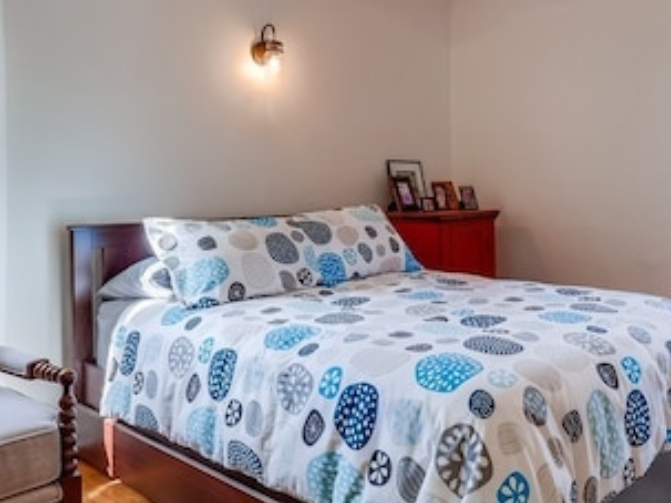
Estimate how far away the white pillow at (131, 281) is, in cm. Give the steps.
Edges: (98, 292), (172, 289)
Actual size ≈ 30.6 cm
Size in pixels = sqrt((172 - 98)^2 + (292 - 289)^2) = 74 px
Focal length ≈ 670 px
Distance = focal length * actual size / size in pixels = 670 * 30.6 / 74 = 277.1 cm
